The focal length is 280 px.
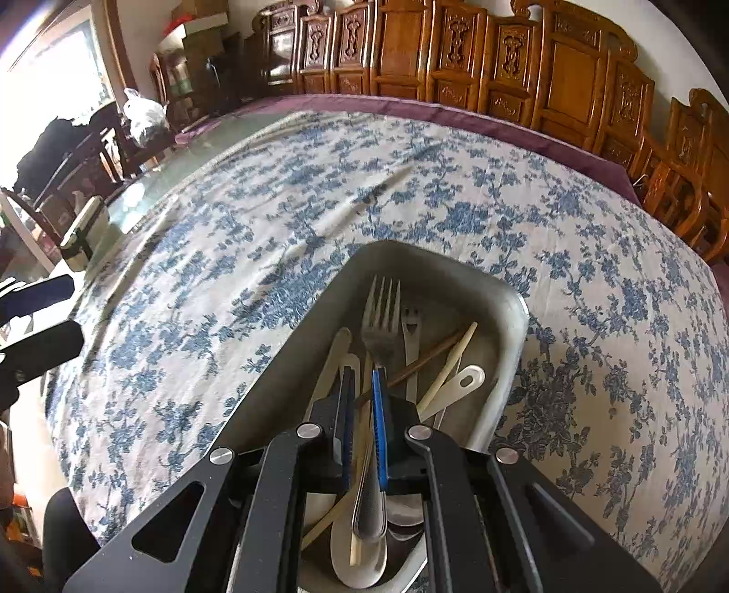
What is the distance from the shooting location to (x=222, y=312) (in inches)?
9.22

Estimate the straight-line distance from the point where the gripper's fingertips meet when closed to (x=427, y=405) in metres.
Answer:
0.063

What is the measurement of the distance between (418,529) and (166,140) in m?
1.882

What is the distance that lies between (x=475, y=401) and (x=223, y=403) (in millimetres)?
185

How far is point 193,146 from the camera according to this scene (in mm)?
549

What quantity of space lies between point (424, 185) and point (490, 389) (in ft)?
0.839

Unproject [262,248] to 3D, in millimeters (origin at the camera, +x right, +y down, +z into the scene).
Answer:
(-105, -62, 278)

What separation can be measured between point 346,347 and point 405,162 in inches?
11.39

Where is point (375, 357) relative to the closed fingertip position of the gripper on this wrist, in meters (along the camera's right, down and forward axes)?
(0.008, -0.002, 0.068)

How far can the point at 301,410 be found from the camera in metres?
0.178

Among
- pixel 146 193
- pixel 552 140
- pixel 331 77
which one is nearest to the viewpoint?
pixel 146 193

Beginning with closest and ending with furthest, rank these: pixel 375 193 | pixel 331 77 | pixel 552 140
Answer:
pixel 375 193 → pixel 552 140 → pixel 331 77

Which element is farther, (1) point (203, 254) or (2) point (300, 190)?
(2) point (300, 190)

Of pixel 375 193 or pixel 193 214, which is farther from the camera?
pixel 193 214

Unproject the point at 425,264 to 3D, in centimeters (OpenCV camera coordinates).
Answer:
(4.4, -3.0, 19.1)

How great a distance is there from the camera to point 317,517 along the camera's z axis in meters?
0.128

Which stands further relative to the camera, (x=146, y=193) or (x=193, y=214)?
(x=146, y=193)

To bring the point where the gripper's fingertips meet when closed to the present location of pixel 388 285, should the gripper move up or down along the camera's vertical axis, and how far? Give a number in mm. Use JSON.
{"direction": "up", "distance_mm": 54}

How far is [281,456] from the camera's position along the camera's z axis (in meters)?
0.067

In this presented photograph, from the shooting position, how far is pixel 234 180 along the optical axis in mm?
380

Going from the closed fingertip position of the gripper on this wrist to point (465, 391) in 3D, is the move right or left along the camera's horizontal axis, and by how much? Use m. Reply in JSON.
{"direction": "right", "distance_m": 0.065}

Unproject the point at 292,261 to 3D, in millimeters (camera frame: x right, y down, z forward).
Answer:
(-68, -44, 261)

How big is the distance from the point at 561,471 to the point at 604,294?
0.189 m

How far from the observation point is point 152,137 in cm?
104.2

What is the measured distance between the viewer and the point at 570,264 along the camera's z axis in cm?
23.9

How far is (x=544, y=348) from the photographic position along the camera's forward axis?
192 mm

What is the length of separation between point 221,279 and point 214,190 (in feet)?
0.687
